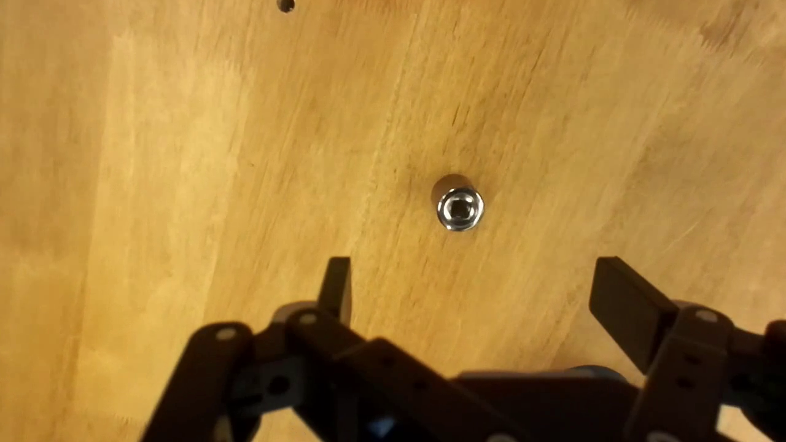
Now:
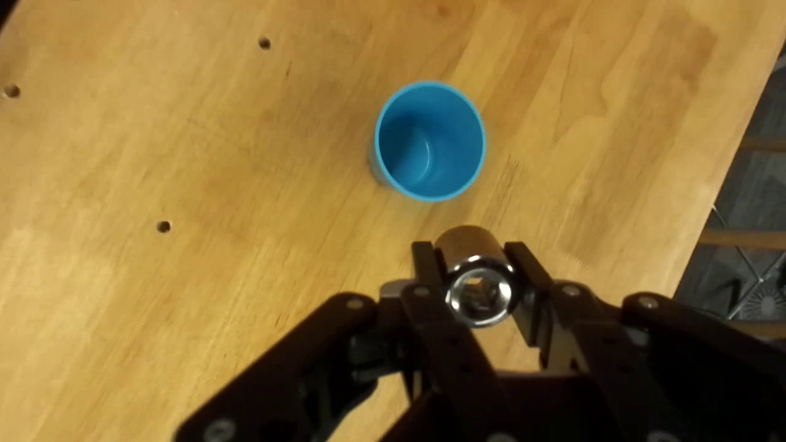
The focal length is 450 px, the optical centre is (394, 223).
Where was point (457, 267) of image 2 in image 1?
moved
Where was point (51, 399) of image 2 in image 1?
[217, 236]
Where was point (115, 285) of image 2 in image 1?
[247, 95]
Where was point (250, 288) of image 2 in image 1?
[413, 76]
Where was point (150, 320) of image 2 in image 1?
[298, 135]
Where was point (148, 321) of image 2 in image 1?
[296, 137]
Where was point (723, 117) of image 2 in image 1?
out of view
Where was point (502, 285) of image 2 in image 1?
moved
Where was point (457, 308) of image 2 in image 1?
moved
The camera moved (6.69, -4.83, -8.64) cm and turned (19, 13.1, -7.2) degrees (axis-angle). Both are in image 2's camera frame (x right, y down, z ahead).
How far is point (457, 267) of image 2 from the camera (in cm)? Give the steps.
In image 1: it moved, so can't triangulate
Estimated depth ~ 15.1 cm
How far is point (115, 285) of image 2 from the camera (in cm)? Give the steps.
In image 1: (247, 95)
Lens distortion: small
With the camera's turn undone = (247, 95) rotated by (-19, -13.1, 7.2) degrees = (141, 218)
Disparity in y = 218 - 285 = -67 px
Pixels from centre = 218 - 223 = -5 px
Depth = (focal length * move down - pixels from centre * move ahead) / disparity = (450 * (-4.83) - (-5) * (-8.64)) / (-67) = (-2173.5 - 43.2) / (-67) = -2216.7 / (-67) = 33.1 cm
